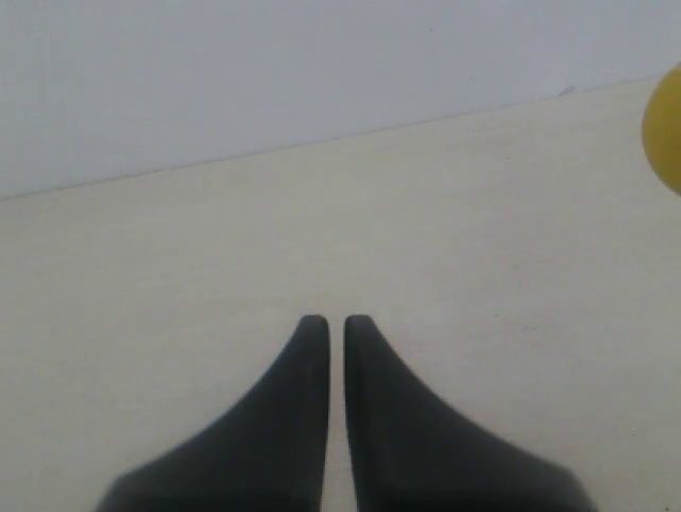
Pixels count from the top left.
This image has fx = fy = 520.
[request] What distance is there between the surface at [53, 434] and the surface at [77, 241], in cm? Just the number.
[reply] 24.5
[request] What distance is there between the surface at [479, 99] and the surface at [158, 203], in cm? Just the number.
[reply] 40.0
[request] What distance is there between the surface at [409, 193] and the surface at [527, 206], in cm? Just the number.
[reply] 11.2
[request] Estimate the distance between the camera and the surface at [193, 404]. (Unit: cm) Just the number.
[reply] 35.6
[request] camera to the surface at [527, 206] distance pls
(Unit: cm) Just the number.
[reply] 47.6
